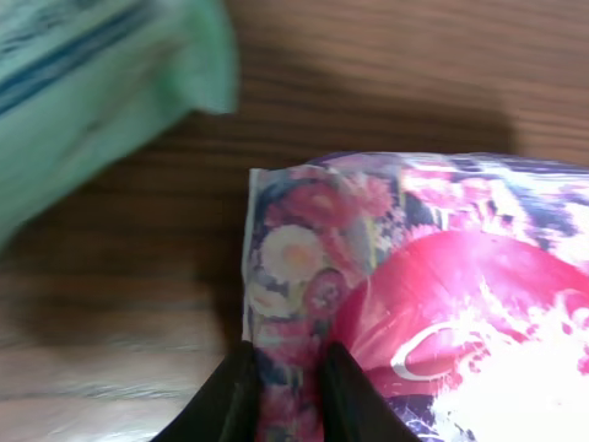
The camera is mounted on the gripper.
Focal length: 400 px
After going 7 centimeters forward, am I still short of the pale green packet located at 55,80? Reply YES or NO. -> NO
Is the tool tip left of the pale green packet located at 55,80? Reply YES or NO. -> NO
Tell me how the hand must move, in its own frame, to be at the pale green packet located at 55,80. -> left by 5.8 centimeters; up by 6.0 centimeters; forward by 3.6 centimeters
